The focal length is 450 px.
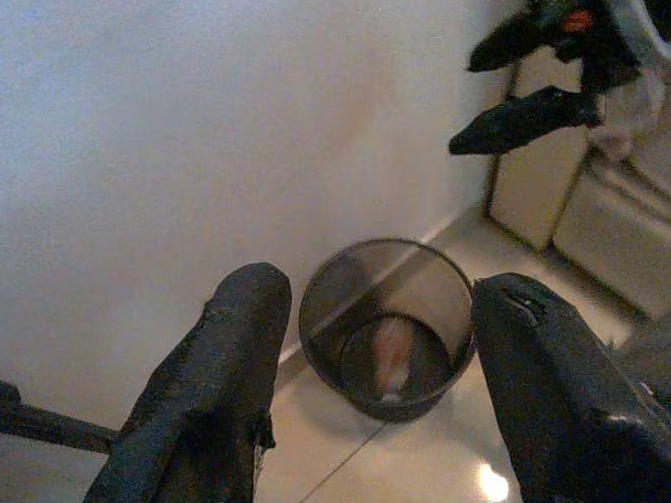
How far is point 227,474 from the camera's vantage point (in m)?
0.068

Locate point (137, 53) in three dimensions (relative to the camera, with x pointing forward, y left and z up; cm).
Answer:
(33.1, 14.5, 14.5)

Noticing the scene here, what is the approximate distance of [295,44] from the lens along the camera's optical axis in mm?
420

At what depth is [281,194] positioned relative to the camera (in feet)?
1.761

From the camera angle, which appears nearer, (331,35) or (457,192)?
(331,35)

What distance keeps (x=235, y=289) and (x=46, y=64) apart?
0.302 m

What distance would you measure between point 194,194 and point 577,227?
714mm

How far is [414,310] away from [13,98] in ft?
2.237

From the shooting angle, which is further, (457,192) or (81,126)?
(457,192)

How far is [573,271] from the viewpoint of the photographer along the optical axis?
2.774 feet

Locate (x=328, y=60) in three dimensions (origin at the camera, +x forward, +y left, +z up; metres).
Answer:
(0.458, 0.007, 0.195)

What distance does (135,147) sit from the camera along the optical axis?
1.238 feet

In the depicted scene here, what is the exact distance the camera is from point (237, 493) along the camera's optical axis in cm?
7.1

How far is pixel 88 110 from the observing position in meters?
0.334

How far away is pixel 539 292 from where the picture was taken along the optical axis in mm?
82

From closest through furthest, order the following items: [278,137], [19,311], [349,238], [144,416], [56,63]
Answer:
[144,416] < [56,63] < [19,311] < [278,137] < [349,238]

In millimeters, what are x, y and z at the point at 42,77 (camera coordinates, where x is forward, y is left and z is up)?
(302, 195, 116)

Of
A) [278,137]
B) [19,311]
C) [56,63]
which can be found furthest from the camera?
[278,137]

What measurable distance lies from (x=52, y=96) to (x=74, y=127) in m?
0.027

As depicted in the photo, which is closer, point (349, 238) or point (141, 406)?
point (141, 406)

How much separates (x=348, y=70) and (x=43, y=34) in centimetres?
28.6

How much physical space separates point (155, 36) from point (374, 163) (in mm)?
348

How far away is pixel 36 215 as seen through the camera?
0.359 m
